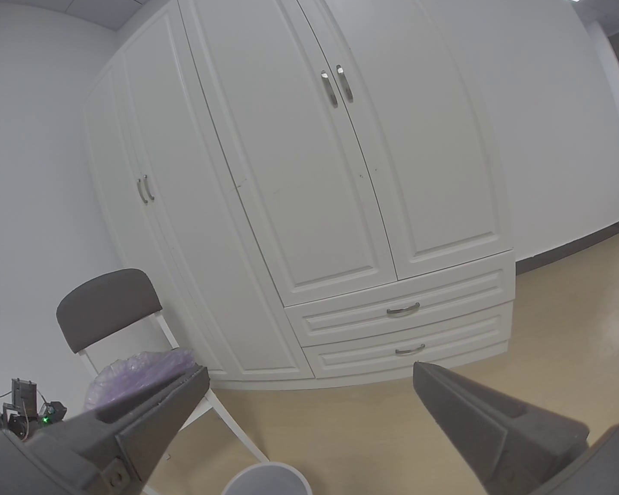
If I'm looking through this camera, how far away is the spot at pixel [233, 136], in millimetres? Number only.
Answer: 644
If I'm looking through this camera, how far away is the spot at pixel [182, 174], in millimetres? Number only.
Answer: 716
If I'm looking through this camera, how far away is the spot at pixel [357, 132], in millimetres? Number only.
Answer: 575
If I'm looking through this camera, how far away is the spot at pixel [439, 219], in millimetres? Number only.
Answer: 591
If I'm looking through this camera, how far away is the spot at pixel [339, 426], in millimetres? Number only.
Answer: 662
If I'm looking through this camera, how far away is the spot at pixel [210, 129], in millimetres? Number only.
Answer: 650
